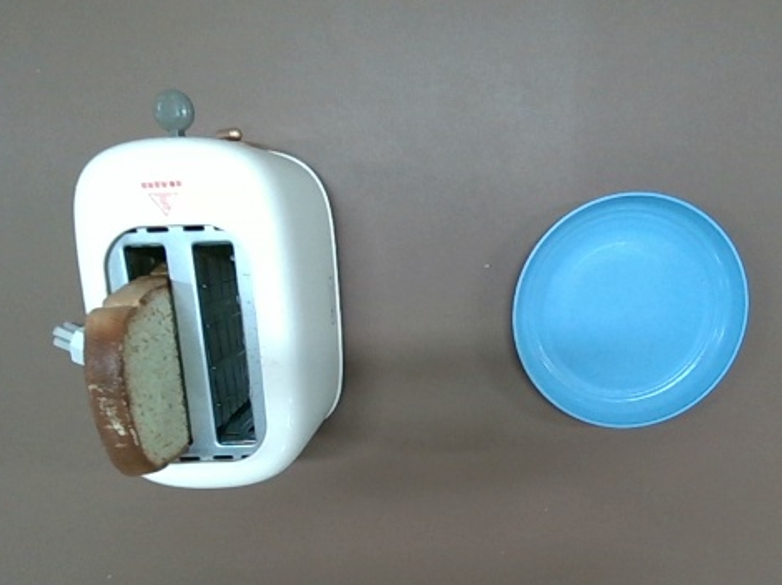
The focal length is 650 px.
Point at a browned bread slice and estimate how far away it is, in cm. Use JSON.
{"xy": [132, 341], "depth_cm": 34.5}
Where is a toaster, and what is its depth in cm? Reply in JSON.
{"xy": [228, 211], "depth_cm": 38.2}
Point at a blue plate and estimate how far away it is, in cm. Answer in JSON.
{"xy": [631, 294], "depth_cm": 55.4}
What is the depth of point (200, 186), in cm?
37.6
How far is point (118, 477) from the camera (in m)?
0.595
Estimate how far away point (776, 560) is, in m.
0.627
